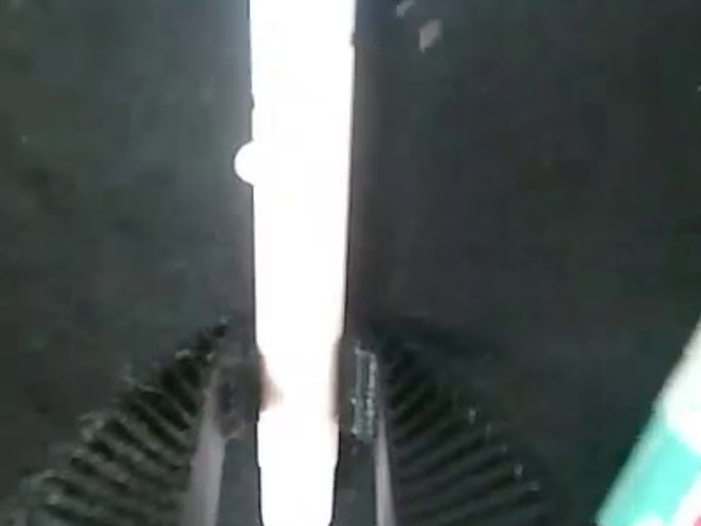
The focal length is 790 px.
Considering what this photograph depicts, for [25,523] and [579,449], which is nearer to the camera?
[25,523]

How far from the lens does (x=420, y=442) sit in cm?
10.2

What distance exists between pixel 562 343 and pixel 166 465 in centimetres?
6.2

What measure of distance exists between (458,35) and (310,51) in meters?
0.019

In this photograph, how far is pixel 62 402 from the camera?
131mm

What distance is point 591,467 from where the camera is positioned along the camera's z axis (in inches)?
5.24

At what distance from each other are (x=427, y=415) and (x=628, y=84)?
51 mm

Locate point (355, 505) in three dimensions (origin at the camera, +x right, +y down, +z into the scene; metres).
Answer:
(0.001, 0.044, 0.146)

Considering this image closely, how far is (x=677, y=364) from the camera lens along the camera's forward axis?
0.405 ft

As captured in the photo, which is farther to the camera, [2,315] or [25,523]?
[2,315]

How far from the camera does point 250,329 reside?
122 mm

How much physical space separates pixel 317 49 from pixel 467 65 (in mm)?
20

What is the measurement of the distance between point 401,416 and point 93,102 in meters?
0.059

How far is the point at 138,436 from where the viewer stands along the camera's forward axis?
0.330 ft

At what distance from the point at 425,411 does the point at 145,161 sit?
52mm

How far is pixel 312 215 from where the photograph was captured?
112 millimetres

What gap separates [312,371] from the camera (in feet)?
0.402

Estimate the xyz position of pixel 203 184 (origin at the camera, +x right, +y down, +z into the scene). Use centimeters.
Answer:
(-2.1, -1.1, 11.2)

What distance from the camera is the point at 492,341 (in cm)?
12.3

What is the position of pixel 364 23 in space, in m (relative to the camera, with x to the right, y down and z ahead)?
(0.002, -0.031, 0.101)
